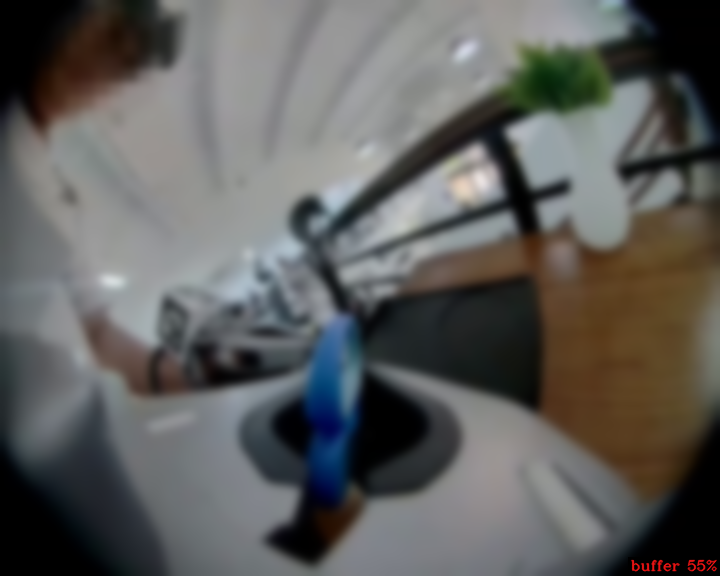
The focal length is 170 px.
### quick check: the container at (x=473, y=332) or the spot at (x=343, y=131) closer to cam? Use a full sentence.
Looking at the container at (x=473, y=332) and the spot at (x=343, y=131), what sits nearer the lens is the container at (x=473, y=332).

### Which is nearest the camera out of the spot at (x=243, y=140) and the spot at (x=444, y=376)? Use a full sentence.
Measured from the camera, the closer of the spot at (x=243, y=140) and the spot at (x=444, y=376) is the spot at (x=444, y=376).

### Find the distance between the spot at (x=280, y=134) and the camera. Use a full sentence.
The camera is separated from the spot at (x=280, y=134) by 2.98 metres.

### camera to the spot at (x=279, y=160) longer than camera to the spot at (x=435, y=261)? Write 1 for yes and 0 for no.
1

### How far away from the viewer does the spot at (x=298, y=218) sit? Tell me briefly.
The spot at (x=298, y=218) is at a depth of 0.53 metres.

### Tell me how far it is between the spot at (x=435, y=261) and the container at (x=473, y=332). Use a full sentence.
The spot at (x=435, y=261) and the container at (x=473, y=332) are 0.32 metres apart.

